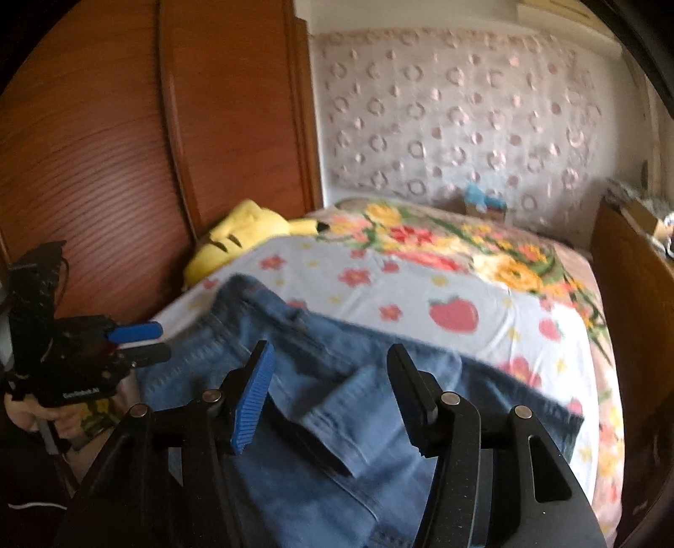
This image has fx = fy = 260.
camera depth of the point at (196, 187): 80.5 centimeters
more distant of the point at (148, 397) / the point at (379, 177): the point at (379, 177)
depth at the point at (157, 189): 70.4 centimeters
estimated depth of the point at (376, 415): 17.8 centimeters
direct distance the point at (335, 199)–the point at (376, 415): 236.7 centimeters
the point at (306, 136) depth estimate: 121.2 centimeters
the point at (335, 199) camera depth: 238.3 centimeters
